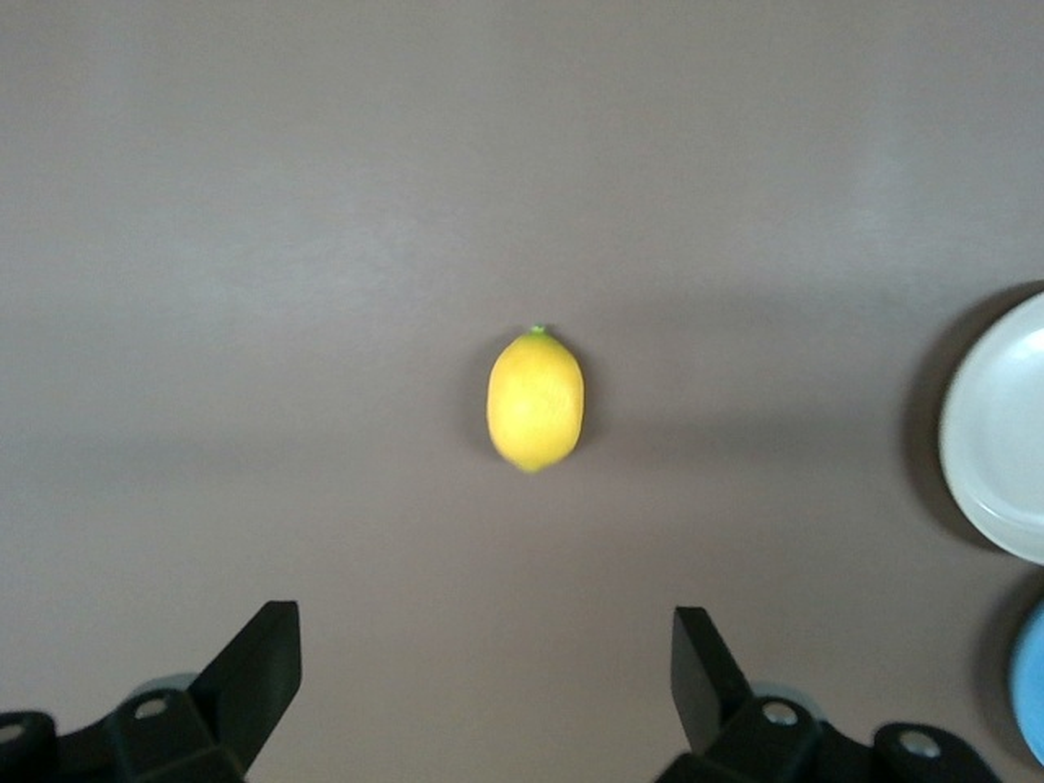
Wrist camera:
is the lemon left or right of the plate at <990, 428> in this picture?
Left.

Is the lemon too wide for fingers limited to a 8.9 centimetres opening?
No.

